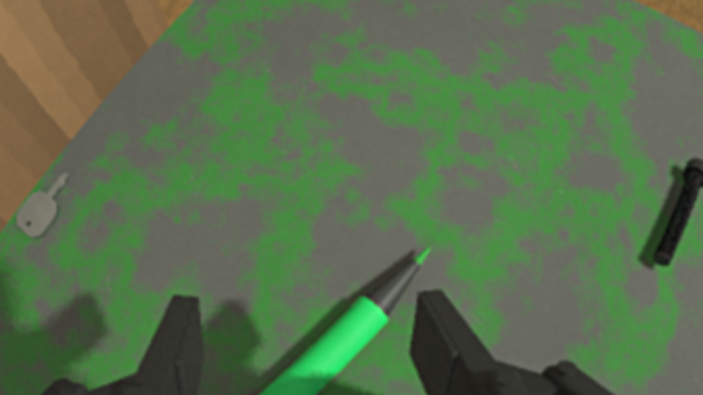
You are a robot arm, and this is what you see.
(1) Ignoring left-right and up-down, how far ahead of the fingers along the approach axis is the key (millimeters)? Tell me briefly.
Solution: Approx. 143 mm.
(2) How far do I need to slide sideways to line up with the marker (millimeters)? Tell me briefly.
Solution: Just about 5 mm to the right.
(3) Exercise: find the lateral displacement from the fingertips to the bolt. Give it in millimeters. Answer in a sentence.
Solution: It comes to 223 mm to the right.
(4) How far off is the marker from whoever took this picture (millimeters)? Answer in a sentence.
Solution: The marker sits about 189 mm away.
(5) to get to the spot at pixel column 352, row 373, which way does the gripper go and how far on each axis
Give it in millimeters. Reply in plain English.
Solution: 27 mm to the right, 71 mm down and 63 mm forward to reach the spot at pixel column 352, row 373.
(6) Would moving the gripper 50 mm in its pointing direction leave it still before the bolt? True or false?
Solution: True
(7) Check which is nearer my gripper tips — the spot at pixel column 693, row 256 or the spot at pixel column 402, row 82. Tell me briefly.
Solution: The nearer one: the spot at pixel column 402, row 82.
